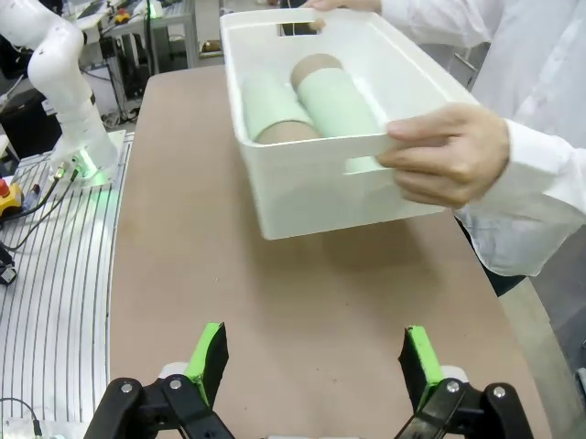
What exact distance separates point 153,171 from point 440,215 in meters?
0.561

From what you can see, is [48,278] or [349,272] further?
[48,278]

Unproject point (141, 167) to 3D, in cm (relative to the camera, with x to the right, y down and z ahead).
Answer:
(-30.9, -12.9, 61.2)

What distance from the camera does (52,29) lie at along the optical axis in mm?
489

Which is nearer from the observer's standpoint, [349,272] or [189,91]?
[349,272]

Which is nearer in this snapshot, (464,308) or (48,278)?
(464,308)

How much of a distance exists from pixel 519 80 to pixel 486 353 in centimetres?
43.6

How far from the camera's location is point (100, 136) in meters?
0.746

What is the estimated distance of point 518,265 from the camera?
548mm

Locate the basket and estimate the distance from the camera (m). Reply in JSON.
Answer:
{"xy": [339, 187], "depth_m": 0.290}

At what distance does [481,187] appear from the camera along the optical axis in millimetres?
253

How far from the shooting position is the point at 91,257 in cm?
63.6

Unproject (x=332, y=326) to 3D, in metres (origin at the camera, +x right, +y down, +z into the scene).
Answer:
(0.054, 0.131, 0.435)

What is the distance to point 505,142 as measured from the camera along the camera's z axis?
0.239 meters

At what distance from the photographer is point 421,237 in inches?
21.11

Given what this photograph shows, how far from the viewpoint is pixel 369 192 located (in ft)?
0.995

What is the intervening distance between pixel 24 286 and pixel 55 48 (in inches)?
21.06

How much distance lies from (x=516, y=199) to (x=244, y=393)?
384 millimetres
